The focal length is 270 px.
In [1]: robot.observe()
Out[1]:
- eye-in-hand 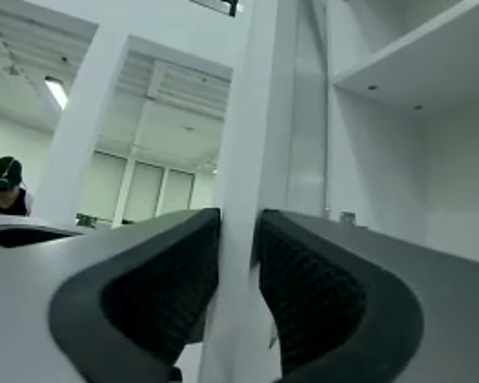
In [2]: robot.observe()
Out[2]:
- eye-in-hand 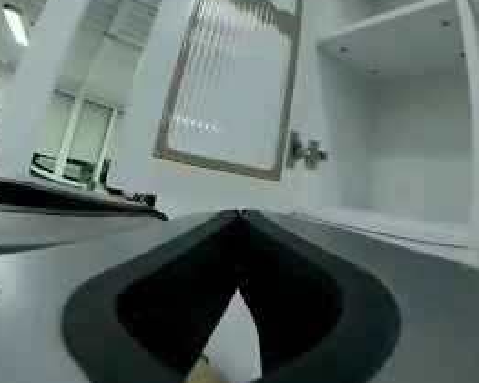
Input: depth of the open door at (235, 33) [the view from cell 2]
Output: roughly 37 centimetres
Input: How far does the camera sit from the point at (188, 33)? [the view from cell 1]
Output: roughly 168 centimetres
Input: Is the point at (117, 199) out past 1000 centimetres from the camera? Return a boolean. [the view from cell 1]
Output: false
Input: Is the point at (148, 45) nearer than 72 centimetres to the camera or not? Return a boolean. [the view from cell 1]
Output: false
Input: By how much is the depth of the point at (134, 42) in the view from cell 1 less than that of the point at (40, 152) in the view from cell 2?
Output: 337 centimetres
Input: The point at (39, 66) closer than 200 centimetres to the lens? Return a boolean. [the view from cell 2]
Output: true
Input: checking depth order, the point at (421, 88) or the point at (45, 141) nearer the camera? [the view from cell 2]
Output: the point at (421, 88)
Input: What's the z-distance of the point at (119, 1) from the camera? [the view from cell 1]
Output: roughly 147 centimetres
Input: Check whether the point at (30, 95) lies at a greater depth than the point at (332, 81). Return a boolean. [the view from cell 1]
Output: true
